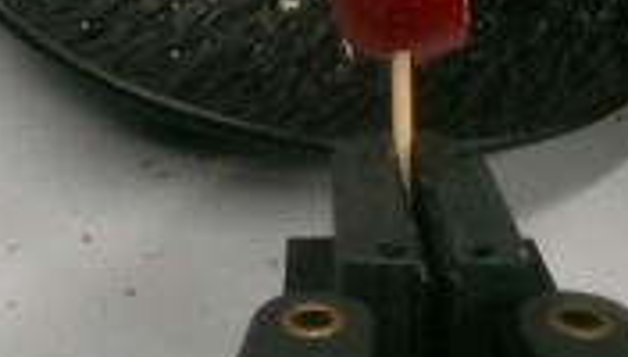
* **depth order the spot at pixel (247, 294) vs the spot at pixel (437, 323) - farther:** The spot at pixel (247, 294)
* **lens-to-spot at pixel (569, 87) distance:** 17.4 centimeters
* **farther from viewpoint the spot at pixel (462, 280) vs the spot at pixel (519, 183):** The spot at pixel (519, 183)
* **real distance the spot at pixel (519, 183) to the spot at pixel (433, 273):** 10.7 centimeters
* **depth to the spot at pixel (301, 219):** 16.4 centimeters
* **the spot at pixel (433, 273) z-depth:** 8.0 centimeters
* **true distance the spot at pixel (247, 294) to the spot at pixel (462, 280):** 8.3 centimeters
